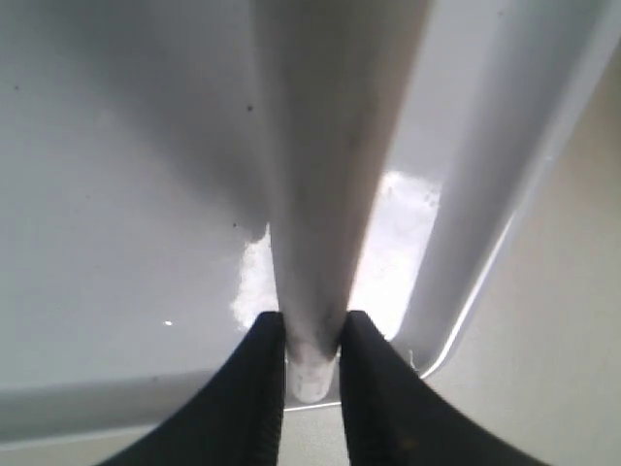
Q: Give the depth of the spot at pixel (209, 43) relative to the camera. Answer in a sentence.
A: The camera is separated from the spot at pixel (209, 43) by 8.9 cm.
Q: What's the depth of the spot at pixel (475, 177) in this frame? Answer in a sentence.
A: The depth of the spot at pixel (475, 177) is 12.4 cm.
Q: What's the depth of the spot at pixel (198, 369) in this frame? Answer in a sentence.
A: Relative to the camera, the spot at pixel (198, 369) sits at a depth of 16.2 cm.
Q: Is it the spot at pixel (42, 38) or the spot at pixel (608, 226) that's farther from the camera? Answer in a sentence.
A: Measured from the camera, the farther of the spot at pixel (42, 38) and the spot at pixel (608, 226) is the spot at pixel (608, 226).
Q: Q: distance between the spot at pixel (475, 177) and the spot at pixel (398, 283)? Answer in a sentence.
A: The distance separating the spot at pixel (475, 177) and the spot at pixel (398, 283) is roughly 4.4 cm.
